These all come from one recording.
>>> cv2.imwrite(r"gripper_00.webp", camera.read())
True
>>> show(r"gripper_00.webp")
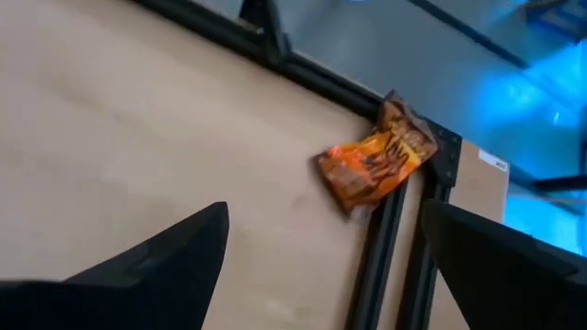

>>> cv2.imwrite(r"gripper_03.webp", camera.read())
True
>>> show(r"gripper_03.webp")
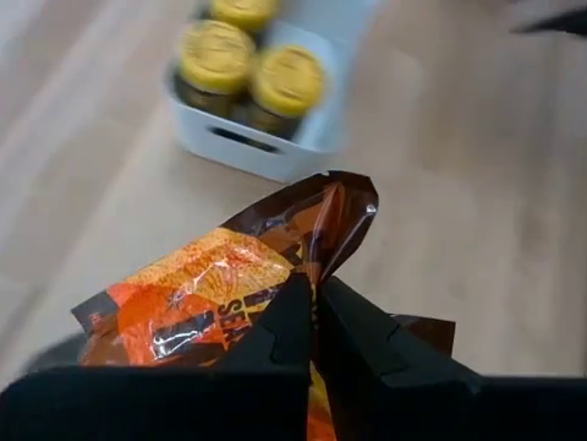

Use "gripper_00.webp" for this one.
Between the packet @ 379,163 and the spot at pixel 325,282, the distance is 12.3 centimetres.
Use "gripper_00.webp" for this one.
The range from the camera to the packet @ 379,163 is 29.4 centimetres.
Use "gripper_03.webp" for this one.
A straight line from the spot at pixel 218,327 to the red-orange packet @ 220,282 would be 1.3 centimetres long.
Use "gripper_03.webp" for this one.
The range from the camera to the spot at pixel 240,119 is 29.0 centimetres.
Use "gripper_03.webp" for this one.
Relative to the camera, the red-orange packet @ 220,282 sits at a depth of 11.2 centimetres.
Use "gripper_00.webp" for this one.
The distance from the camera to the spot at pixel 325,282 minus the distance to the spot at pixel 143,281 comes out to 22.6 centimetres.
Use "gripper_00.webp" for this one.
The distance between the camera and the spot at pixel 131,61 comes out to 26.0 centimetres.
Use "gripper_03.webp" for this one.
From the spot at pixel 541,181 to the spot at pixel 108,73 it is 45.9 centimetres.
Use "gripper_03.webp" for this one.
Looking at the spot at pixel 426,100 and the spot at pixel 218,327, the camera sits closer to the spot at pixel 218,327.
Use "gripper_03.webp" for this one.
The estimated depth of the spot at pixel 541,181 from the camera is 44.9 centimetres.
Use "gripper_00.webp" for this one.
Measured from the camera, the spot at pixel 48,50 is 24.0 centimetres away.
